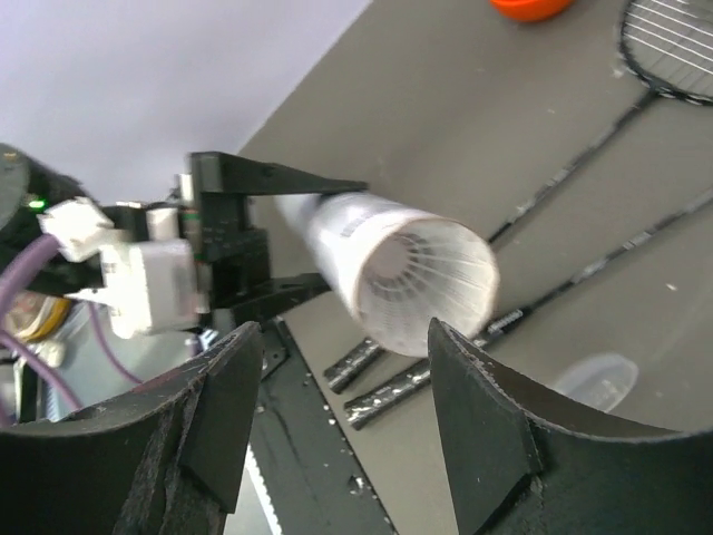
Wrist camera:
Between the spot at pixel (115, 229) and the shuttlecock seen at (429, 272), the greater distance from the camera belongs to the shuttlecock seen at (429, 272).
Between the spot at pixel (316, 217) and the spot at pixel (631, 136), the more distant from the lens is the spot at pixel (631, 136).
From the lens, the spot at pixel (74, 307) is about 80.6 centimeters away.
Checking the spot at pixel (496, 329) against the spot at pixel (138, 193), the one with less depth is the spot at pixel (496, 329).
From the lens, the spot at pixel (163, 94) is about 64.0 centimeters away.
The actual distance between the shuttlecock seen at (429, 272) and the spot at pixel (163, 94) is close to 58.9 centimeters.
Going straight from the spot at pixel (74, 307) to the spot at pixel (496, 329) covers 77.5 centimeters.
